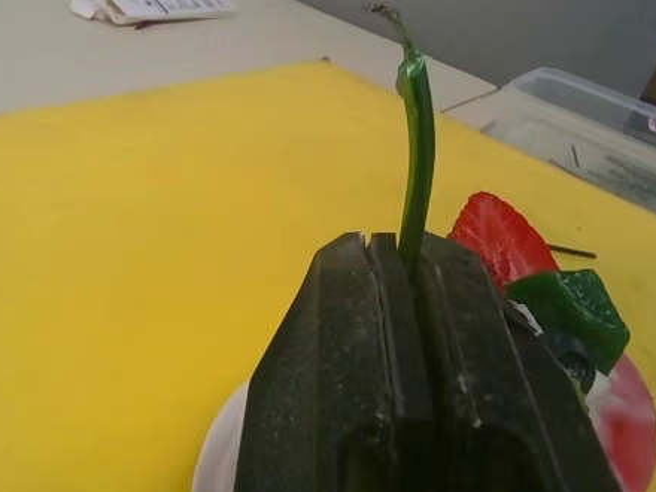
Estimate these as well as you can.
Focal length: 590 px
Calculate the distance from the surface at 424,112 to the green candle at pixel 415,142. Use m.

0.005 m

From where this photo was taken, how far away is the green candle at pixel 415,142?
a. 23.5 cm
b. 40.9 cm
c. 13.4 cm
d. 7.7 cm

d

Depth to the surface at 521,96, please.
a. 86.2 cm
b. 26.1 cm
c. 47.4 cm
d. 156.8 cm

c

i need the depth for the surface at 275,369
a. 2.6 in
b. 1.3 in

a

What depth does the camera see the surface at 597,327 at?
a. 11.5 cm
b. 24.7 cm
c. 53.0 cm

a

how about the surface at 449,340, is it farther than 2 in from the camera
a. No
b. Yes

b

